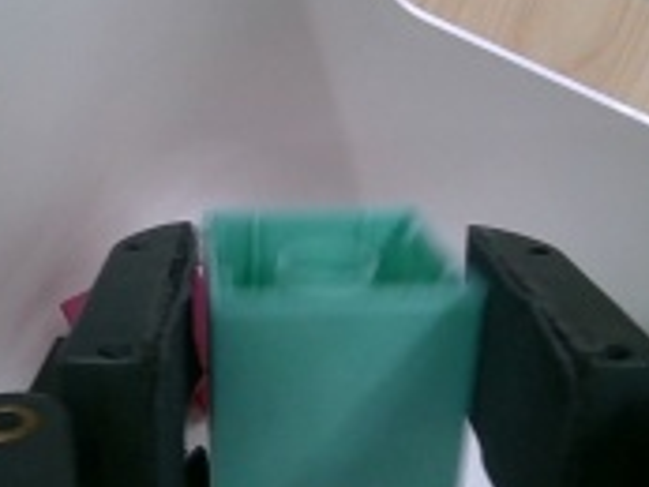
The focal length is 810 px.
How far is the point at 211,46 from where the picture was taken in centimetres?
16.8

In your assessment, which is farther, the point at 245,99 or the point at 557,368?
the point at 245,99

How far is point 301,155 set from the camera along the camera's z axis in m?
0.202

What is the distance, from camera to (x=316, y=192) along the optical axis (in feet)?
0.700

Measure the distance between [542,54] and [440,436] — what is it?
0.201m

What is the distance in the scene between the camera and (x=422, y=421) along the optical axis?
99 mm

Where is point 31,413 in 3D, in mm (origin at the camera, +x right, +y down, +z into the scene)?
(-26, 15, 69)

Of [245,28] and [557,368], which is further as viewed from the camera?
[245,28]

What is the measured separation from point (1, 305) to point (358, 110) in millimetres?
90

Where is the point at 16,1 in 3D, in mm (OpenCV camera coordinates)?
(-48, -38, 123)

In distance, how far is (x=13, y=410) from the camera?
0.229 ft

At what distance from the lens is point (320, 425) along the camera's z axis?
0.098m

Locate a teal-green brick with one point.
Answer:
[332,368]

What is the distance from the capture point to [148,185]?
193mm

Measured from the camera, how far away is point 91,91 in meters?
0.154

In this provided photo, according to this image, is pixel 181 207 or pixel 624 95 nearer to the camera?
pixel 181 207

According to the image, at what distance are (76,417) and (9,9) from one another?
0.253 ft

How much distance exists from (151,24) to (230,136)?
0.042m

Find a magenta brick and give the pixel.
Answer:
[73,309]
